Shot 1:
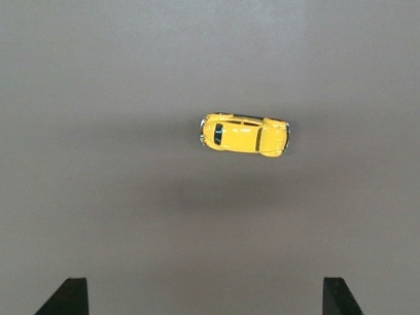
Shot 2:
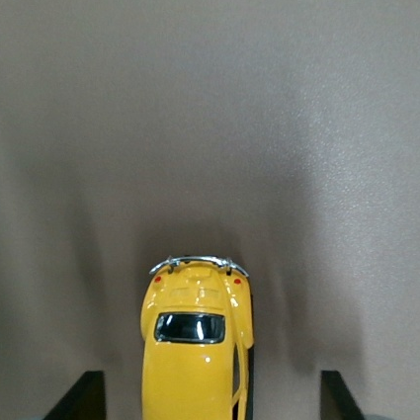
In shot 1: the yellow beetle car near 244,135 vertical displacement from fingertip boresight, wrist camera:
Up by 34 millimetres
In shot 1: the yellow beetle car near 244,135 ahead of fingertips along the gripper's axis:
326 millimetres
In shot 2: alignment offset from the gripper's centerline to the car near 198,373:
Left by 4 millimetres and up by 15 millimetres
